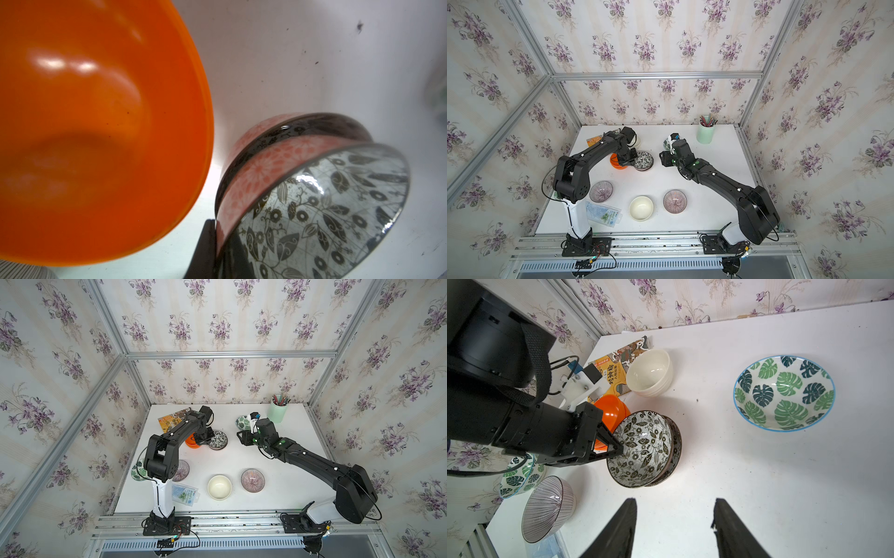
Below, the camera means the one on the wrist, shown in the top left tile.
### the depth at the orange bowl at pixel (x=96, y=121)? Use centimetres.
9.5 cm

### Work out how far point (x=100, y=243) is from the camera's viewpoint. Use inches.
2.9 in

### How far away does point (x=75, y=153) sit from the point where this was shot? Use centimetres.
9.4 cm

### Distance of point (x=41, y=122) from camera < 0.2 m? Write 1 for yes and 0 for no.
1

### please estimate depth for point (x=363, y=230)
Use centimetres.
11.0 cm

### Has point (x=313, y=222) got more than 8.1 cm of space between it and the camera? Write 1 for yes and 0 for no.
1

